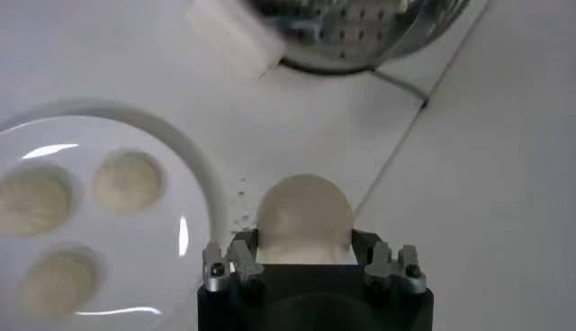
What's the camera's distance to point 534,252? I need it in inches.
It's 27.5 in away.
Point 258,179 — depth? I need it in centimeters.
Close to 48.7 cm.
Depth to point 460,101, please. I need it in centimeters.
58.3 cm.
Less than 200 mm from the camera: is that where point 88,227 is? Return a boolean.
False
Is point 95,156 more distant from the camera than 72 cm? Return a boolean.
False
